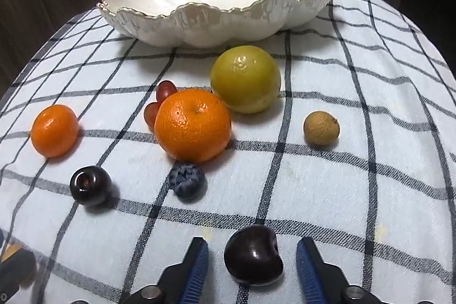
Between the green-yellow fruit @ (244, 76) and the small brown round fruit @ (321, 126), the distance is 0.056 metres.
The small brown round fruit @ (321, 126) appears at a camera distance of 0.149 metres.
The small brown round fruit @ (321, 126) is approximately 0.022 metres in width.
The depth at the green-yellow fruit @ (244, 76) is 0.149 metres.
